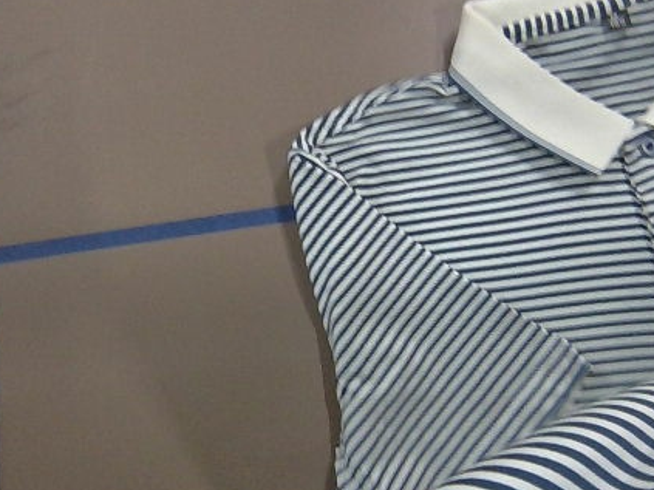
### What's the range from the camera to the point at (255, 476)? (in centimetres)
About 36.8 centimetres.

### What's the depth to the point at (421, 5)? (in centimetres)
About 42.4 centimetres.

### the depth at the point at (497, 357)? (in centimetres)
About 37.7 centimetres.

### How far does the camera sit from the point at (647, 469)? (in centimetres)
About 24.2 centimetres.

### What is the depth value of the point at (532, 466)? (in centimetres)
About 22.8 centimetres.

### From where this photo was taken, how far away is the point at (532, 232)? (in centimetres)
About 39.3 centimetres.

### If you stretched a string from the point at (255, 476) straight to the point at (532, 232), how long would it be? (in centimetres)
About 19.5 centimetres.

